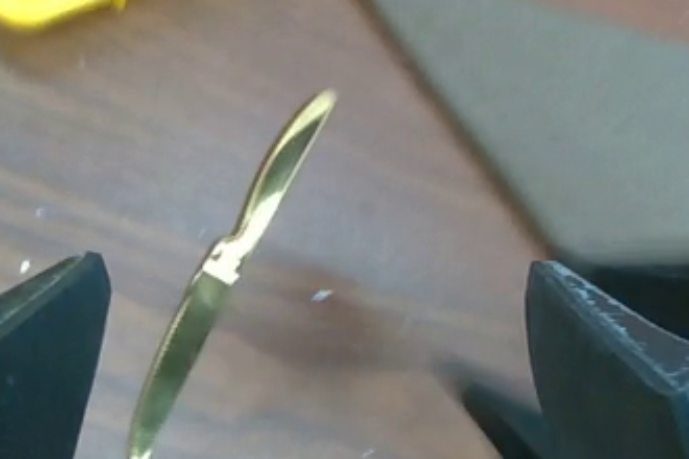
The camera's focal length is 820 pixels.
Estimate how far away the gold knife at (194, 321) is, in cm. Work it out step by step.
True size ≈ 20.3 cm
Opposite edges: (127, 451), (311, 98)
Size in pixels = √((311 - 127)² + (451 - 98)²) = 398 px
Depth = focal length × true size / size in pixels = 820 × 20.3 / 398 = 41.8 cm
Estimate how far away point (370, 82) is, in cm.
46.9
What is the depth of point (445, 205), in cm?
47.8
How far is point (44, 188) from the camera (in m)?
0.39
